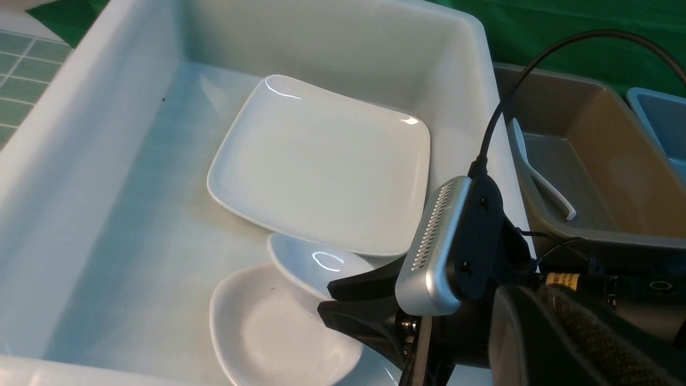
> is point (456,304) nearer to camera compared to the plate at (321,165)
Yes.
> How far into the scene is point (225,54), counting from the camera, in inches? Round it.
25in.
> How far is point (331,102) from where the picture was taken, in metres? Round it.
0.63m.
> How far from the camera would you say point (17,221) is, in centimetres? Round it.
33cm.
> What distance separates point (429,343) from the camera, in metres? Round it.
0.25m.
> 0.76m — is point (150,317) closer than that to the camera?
Yes.
